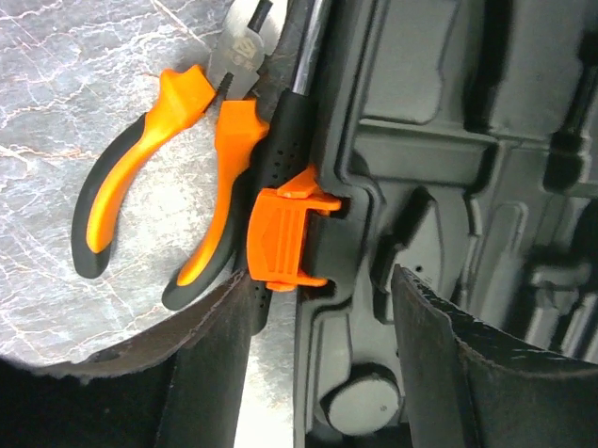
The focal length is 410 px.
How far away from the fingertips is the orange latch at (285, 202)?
0.037 metres away.
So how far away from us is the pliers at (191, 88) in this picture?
Roughly 0.136 metres from the viewpoint.
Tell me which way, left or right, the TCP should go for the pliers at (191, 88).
Left!
